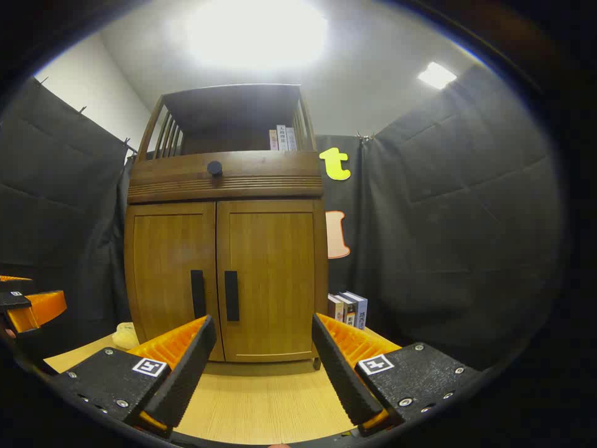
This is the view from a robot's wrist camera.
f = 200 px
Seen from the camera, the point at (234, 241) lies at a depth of 479 millimeters.
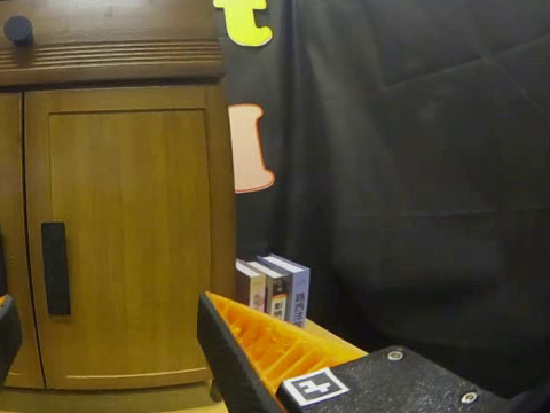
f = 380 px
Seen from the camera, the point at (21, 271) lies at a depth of 404 millimeters.
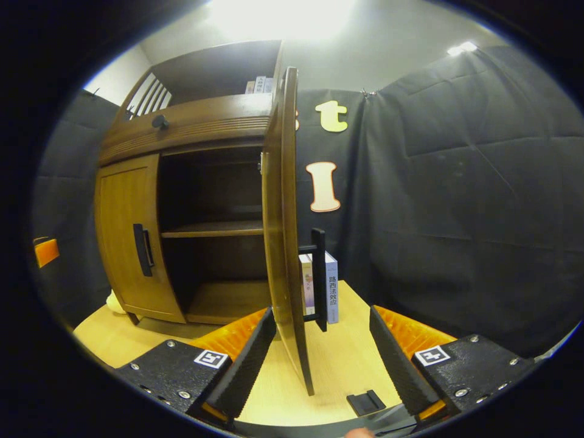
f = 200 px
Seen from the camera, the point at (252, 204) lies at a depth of 805 millimeters.
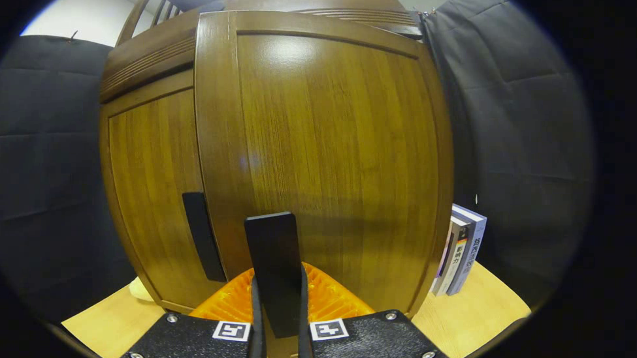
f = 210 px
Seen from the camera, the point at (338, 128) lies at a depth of 169 millimeters.
